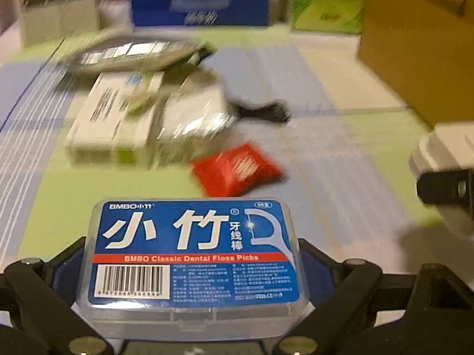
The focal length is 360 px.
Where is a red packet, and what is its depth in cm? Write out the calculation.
Pixel: (235, 168)
Edges: (199, 184), (271, 159)
Size in pixels = sqrt((271 - 199)^2 + (184 - 159)^2) = 76 px
Actual size ≈ 6.0 cm
Distance = focal length * actual size / size in pixels = 360 * 6.0 / 76 = 28.4 cm
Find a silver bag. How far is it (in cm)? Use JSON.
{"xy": [138, 53], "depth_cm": 38.6}
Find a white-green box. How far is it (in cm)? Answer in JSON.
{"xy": [112, 128], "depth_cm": 30.5}
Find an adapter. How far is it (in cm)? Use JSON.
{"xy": [452, 149], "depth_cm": 15.1}
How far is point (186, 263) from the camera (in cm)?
12.4
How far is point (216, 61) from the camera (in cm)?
46.5
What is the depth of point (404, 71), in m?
0.372
